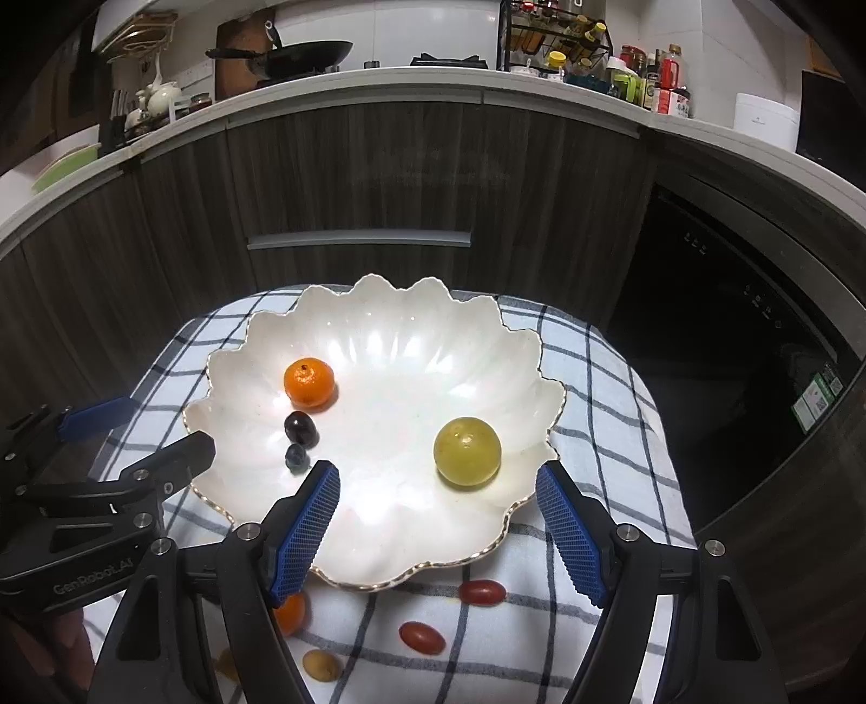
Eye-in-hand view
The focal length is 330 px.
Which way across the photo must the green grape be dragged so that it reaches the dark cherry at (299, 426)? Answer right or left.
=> Left.
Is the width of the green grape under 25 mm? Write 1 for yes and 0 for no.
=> 0
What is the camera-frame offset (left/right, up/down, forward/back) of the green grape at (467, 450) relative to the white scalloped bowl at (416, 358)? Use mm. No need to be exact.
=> Right 40 mm, down 65 mm, back 113 mm.
